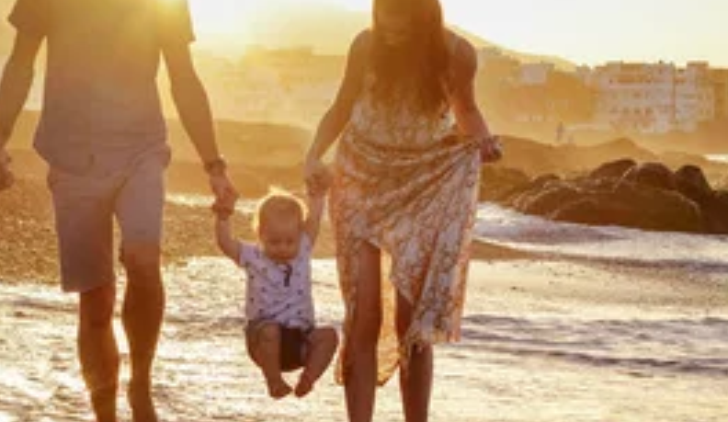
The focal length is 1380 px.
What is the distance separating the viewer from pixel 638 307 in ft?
39.0

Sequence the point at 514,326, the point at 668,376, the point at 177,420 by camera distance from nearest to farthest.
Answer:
1. the point at 177,420
2. the point at 668,376
3. the point at 514,326

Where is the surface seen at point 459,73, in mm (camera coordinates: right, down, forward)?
(348, -504, 5021)

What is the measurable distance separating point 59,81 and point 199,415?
5.75 feet

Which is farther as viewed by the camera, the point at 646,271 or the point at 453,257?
the point at 646,271

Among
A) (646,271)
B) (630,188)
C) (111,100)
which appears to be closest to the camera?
(111,100)

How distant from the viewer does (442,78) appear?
5.00 m

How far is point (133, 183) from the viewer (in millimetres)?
4925

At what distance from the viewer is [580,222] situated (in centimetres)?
2586

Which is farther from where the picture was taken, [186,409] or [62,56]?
[186,409]

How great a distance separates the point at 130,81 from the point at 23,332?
3579mm

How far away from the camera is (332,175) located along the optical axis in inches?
201

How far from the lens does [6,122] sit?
199 inches

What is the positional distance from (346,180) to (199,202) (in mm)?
21655

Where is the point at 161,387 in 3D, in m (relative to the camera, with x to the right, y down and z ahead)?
(-0.95, 0.83, 6.65)

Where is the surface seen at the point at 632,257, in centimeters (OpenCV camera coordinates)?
(372, 65, 1887)

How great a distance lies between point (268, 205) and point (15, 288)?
6.06 m

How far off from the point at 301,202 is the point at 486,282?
867cm

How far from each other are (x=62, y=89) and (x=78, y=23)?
9.4 inches

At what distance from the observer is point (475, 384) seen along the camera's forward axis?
23.6ft

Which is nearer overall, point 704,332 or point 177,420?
point 177,420

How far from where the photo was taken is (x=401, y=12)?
4925 millimetres

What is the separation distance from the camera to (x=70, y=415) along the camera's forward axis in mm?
5738
